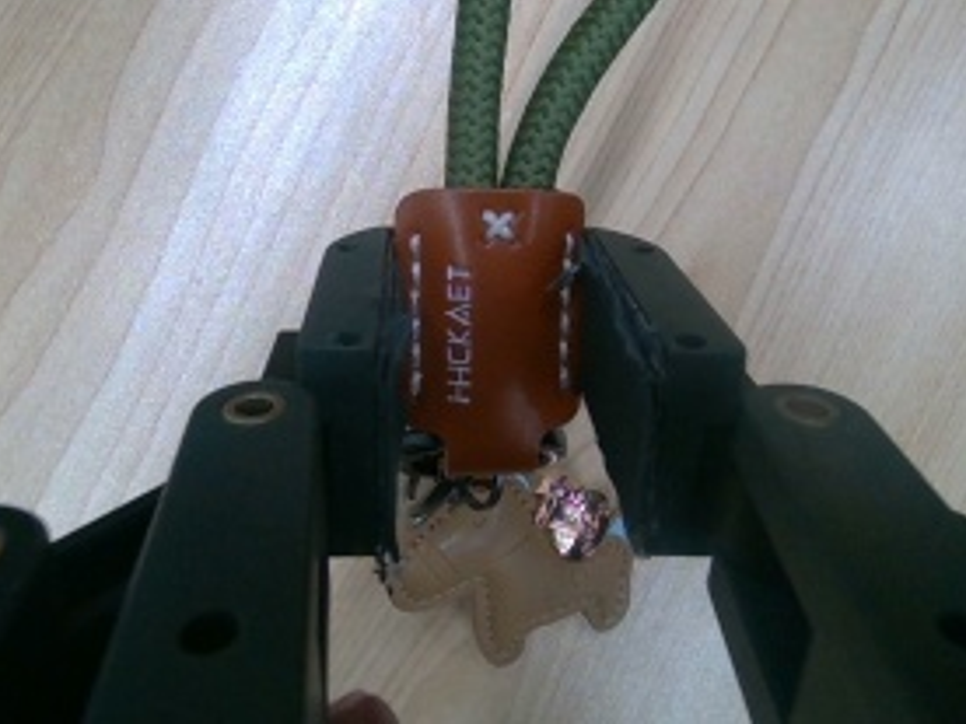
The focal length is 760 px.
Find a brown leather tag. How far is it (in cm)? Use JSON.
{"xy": [484, 243], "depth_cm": 8.8}
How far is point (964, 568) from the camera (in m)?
0.056
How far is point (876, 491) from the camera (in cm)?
6.4
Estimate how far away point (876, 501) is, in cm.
6.3
